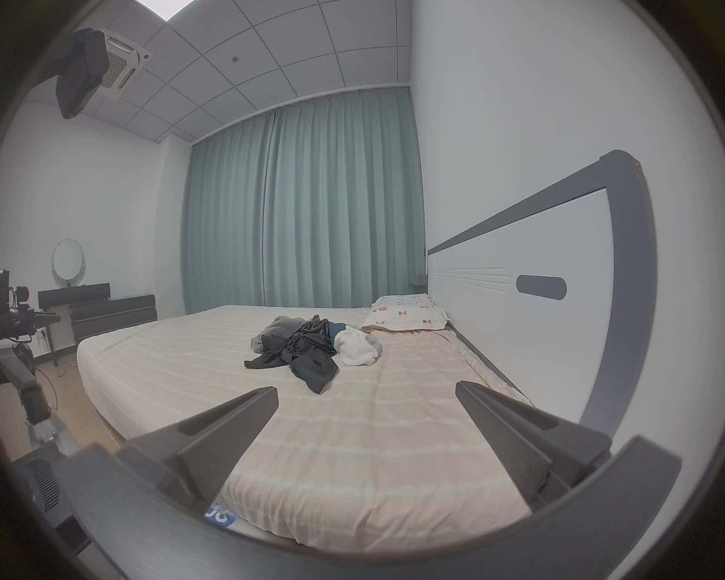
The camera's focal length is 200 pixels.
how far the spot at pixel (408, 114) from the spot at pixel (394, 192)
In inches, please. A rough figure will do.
Approx. 38 in
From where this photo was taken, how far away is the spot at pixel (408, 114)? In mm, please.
Approx. 1640 mm
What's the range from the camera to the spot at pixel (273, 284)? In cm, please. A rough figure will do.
Approx. 201 cm
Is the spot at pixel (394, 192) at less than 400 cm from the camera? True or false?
True
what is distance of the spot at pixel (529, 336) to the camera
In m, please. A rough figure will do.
Approx. 0.33 m
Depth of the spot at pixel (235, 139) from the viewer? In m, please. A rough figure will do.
Approx. 1.93 m
